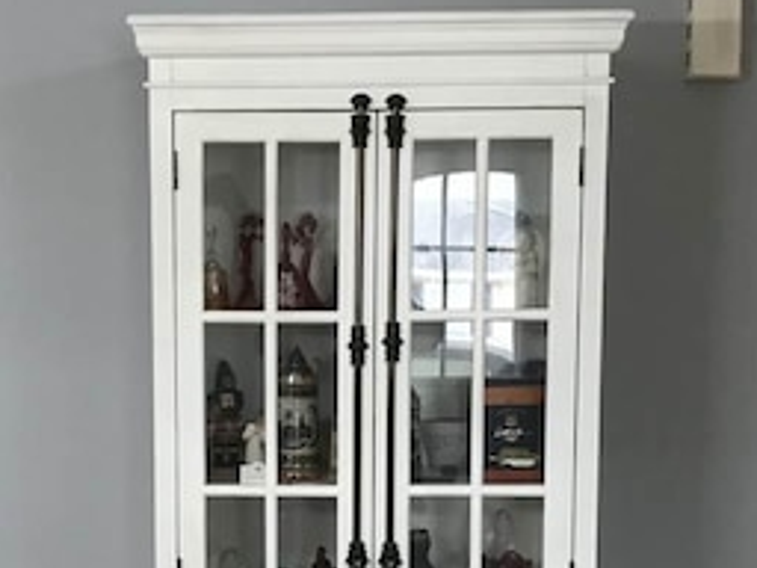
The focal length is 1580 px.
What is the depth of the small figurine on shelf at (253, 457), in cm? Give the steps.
Opposite edges: (253, 421), (253, 485)
Real span ≈ 11.0 cm
Span in pixels = 485 − 421 = 64 px
Distance from the camera = focal length × real span ÷ span in pixels = 1580 × 11.0 ÷ 64 = 271.6 cm
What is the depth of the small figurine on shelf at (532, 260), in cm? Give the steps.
Opposite edges: (533, 214), (531, 309)
Real span ≈ 15.8 cm
Span in pixels = √((533 − 531)² + (309 − 214)²) = 95 px
Distance from the camera = focal length × real span ÷ span in pixels = 1580 × 15.8 ÷ 95 = 262.8 cm
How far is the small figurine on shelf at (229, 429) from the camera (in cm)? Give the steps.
Opposite edges: (226, 360), (226, 483)
Real span ≈ 21.0 cm
Span in pixels = 483 − 360 = 123 px
Distance from the camera = focal length × real span ÷ span in pixels = 1580 × 21.0 ÷ 123 = 269.8 cm
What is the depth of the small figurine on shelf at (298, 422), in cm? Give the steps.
Opposite edges: (295, 344), (302, 483)
Real span ≈ 23.6 cm
Span in pixels = √((302 − 295)² + (483 − 344)²) = 139 px
Distance from the camera = focal length × real span ÷ span in pixels = 1580 × 23.6 ÷ 139 = 268.3 cm
